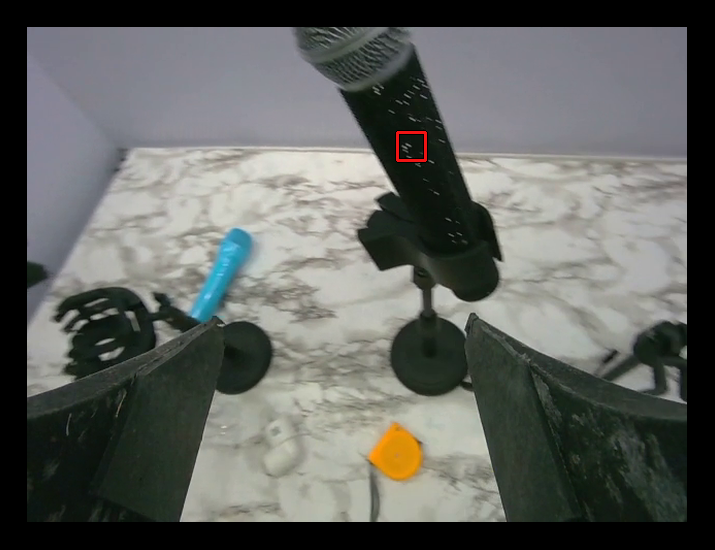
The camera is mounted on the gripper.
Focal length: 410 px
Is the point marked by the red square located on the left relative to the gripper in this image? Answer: No.
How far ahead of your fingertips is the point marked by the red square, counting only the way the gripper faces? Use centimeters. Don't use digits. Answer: Ten centimetres.
